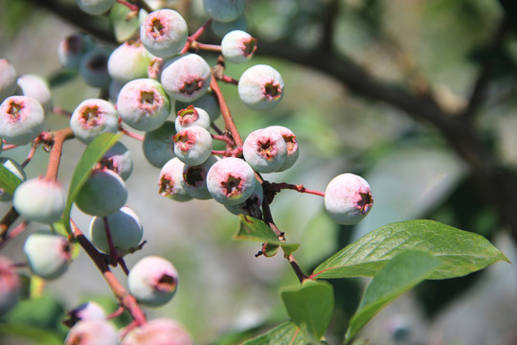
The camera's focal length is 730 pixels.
Distance of the point at [152, 86] relative to the green leaf at [408, 239] in cm? No need to be exact. Just the number. Answer: 7
What's the depth of the green leaf at [408, 239] in this frame in cm? No need to be exact. Just the number. Answer: 17
Estimate the distance between the camera and the point at [426, 241]. Give it in cm. No need to be exact. Just the number. Answer: 17
At what distance from the camera does the point at [120, 198] appear in cm? No need to be exact. Just the number. Answer: 17
If I drew a straight line from the unripe blueberry at [144, 104] to the point at [426, 241], how long would it be in cm? No need to be exact. Just the number. Answer: 7
Depth reading at the unripe blueberry at [144, 104] in cm? No need to be exact. Just the number. Answer: 18
